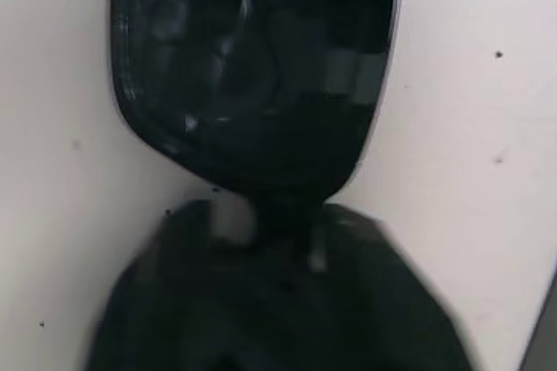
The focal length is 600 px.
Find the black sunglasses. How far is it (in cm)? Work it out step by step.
Position in the image: (254, 38)
Edges: (110, 2), (392, 22)
Span in pixels = sqrt((392 - 110)**2 + (22 - 2)**2) = 283 px
Actual span ~ 5.2 cm
Depth = focal length * actual span / span in pixels = 600 * 5.2 / 283 = 11.0 cm
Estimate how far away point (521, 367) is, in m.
0.174
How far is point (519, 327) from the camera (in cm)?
16.7
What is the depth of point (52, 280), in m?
0.140
